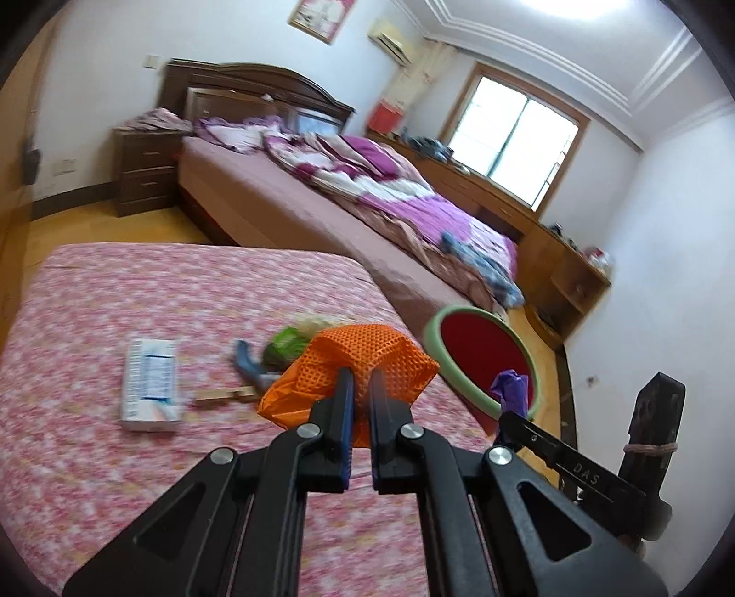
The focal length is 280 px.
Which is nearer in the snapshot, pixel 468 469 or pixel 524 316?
pixel 468 469

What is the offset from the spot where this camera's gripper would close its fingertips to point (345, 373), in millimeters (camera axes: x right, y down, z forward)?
(-7, -7, -20)

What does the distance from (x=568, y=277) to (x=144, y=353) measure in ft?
9.362

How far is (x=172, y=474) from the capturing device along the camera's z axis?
0.489ft

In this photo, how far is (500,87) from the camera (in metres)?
2.486

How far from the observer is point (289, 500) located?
5.0cm

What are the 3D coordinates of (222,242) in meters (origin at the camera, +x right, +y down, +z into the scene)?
(-0.700, -0.302, 1.251)

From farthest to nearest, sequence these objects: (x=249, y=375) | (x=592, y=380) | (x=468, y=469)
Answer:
(x=592, y=380)
(x=249, y=375)
(x=468, y=469)

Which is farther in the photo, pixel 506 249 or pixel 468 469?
pixel 506 249

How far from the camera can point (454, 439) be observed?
288 millimetres

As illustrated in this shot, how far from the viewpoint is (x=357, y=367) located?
0.378 feet

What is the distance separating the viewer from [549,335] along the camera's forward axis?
2072 millimetres

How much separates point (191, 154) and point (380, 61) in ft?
8.221

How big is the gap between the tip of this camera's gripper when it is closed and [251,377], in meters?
0.163

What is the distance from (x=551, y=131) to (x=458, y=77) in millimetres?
1347

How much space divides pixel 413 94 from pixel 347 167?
91.85 inches

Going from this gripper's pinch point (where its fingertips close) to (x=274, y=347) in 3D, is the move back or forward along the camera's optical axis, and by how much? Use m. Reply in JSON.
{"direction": "forward", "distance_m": 0.135}

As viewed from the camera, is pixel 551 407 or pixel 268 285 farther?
pixel 551 407

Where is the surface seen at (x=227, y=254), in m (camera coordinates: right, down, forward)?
(-0.207, -0.075, 0.389)

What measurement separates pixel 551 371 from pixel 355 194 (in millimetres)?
1868

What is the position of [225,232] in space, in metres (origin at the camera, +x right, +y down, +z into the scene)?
(-0.658, -0.339, 1.202)

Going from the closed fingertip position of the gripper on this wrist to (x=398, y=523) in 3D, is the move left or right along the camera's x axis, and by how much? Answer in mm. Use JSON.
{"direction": "right", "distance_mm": 30}

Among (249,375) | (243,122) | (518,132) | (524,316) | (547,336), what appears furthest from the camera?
(518,132)

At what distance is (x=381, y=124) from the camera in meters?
2.988

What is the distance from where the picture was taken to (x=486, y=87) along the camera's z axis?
2.582m

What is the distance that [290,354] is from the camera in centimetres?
27.2

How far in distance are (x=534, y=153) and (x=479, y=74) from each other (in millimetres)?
1259
